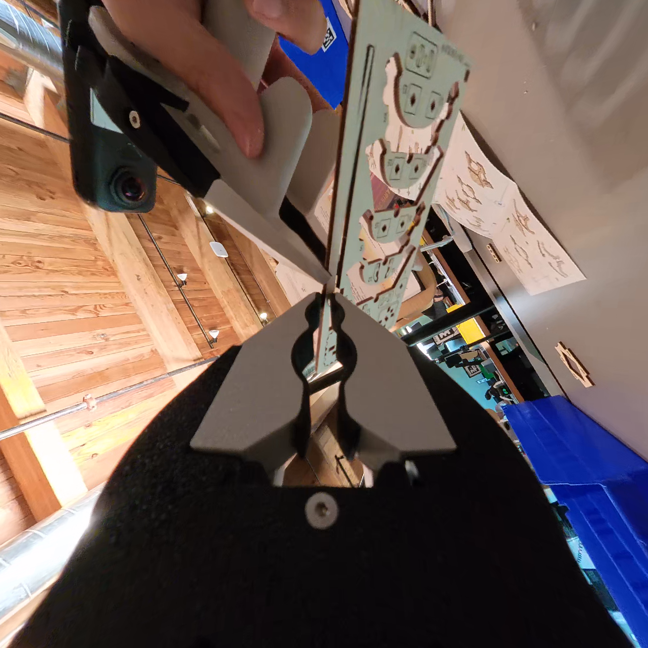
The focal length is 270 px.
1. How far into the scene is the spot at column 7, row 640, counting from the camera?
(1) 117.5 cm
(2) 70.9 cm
1
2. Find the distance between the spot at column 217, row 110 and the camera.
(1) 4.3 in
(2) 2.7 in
1
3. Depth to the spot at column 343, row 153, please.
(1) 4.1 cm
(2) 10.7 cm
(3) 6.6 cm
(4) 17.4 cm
2
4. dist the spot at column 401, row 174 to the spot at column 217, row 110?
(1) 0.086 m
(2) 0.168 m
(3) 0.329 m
1
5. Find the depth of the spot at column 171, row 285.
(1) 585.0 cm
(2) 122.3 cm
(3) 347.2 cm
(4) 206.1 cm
3
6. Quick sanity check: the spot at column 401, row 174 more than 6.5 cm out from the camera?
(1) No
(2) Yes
2
